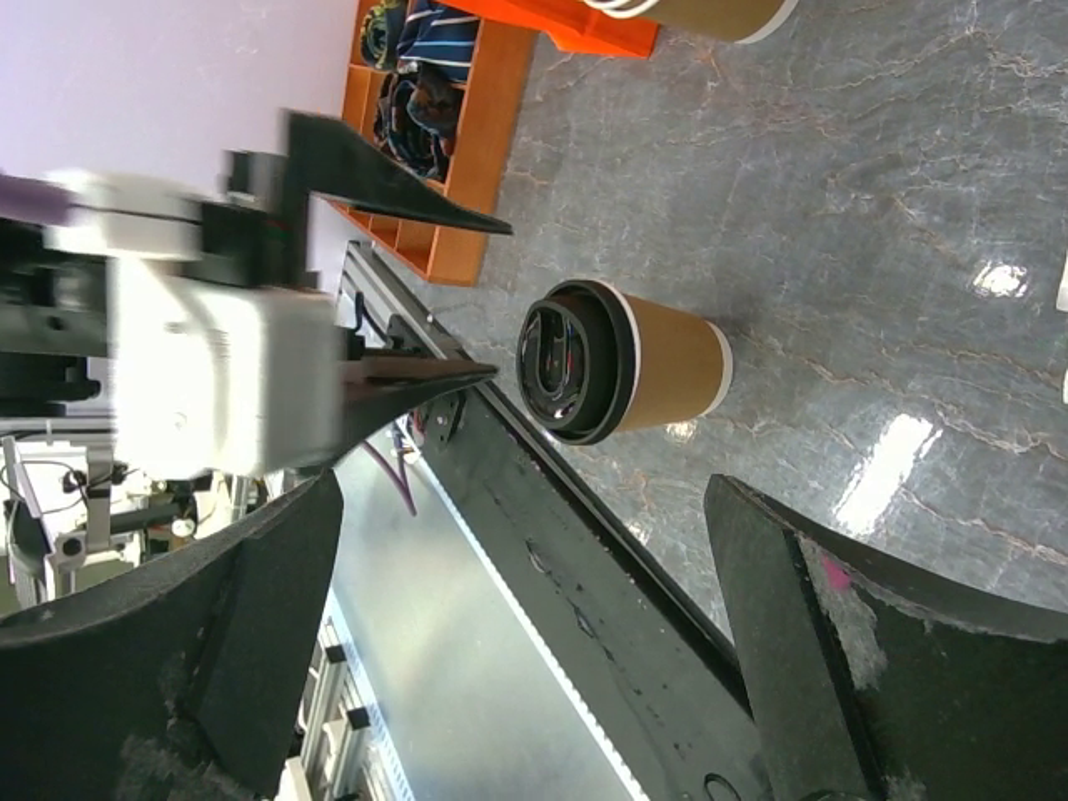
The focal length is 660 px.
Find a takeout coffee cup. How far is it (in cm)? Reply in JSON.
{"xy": [609, 362], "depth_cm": 32.4}
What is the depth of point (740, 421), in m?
0.38
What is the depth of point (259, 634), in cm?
10.5
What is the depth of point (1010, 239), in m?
0.27
